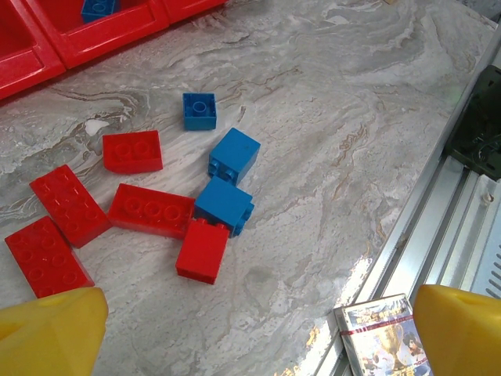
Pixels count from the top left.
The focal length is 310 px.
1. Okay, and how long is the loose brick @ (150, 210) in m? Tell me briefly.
Maybe 0.064 meters.
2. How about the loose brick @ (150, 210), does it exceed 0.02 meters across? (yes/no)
yes
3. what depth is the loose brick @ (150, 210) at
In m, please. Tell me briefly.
0.251 meters.
